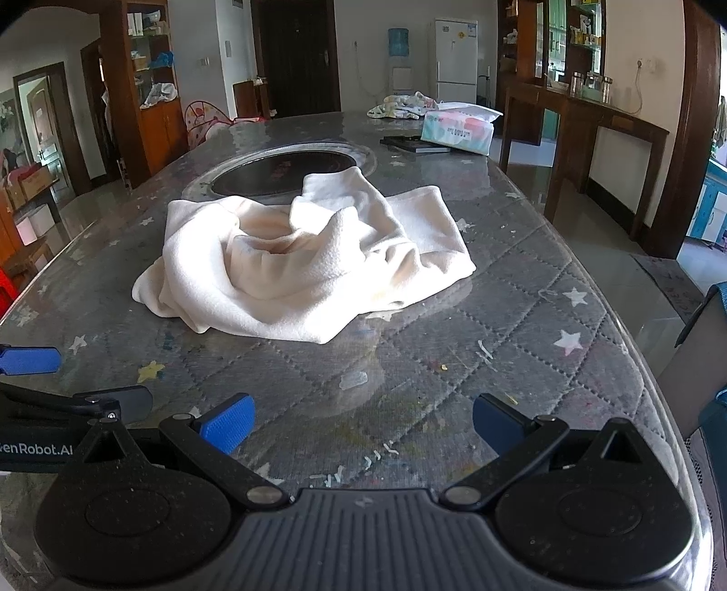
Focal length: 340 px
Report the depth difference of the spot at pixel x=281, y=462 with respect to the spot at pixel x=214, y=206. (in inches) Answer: -2.8 inches
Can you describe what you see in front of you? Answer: I see a table with a dark, quilted-patterned covering decorated with stars, and a crumpled cream cloth lies on it in front of my gripper. Further back on the table are a round dark panel, a soft pack and another bundle of cloth. Behind it is a home interior with a fridge, a water dispenser, wooden shelves and a dark door.
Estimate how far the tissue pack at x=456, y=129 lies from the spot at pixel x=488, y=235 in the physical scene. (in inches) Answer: 11.6 inches
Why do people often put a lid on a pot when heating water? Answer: A lid traps heat and steam, so the water boils faster.
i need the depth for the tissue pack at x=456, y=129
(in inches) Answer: 19.0 inches
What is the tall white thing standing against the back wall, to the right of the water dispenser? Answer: It is a refrigerator.
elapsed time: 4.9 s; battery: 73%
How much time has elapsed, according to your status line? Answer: 4.9 seconds
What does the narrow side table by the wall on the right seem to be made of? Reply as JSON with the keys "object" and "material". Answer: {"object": "narrow side table", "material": "wood"}
